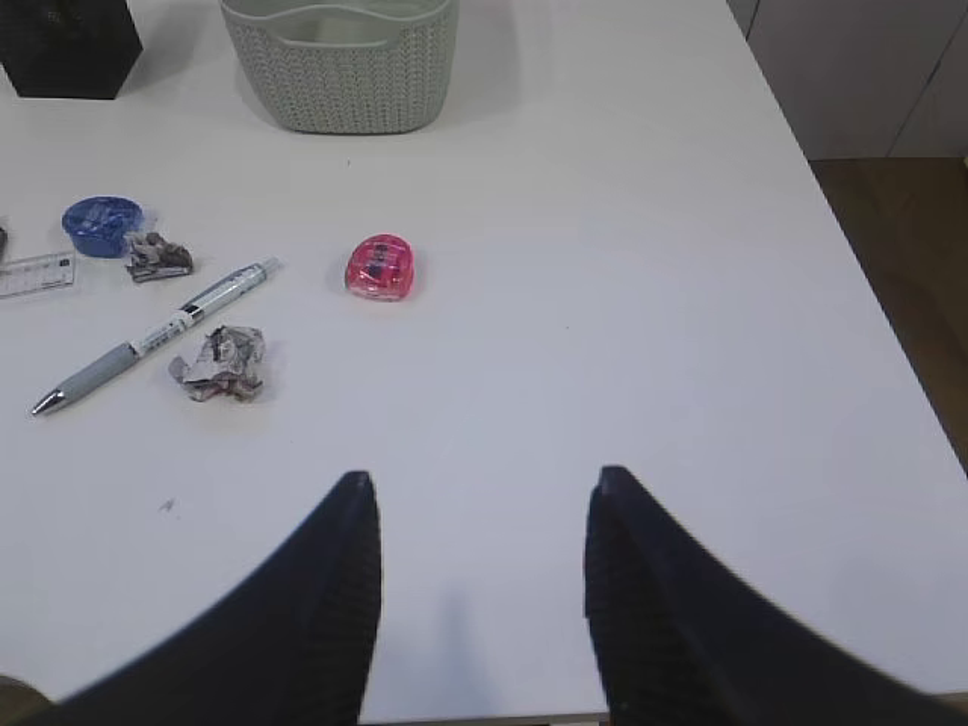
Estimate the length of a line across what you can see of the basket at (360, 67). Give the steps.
Real size ≈ 13.5 cm
Edges: (242, 67), (449, 67)
Size in the image = 449 - 242 = 207 px
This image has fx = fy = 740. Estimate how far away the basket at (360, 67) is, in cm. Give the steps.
Distance = focal length × real size / size in the image = 740 × 13.5 / 207 = 48.3 cm
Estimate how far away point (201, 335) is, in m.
0.415
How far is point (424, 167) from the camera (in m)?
0.511
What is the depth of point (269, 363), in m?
0.404
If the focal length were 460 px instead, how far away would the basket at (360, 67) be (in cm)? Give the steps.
Distance = focal length × real size / size in the image = 460 × 13.5 / 207 = 30.0 cm
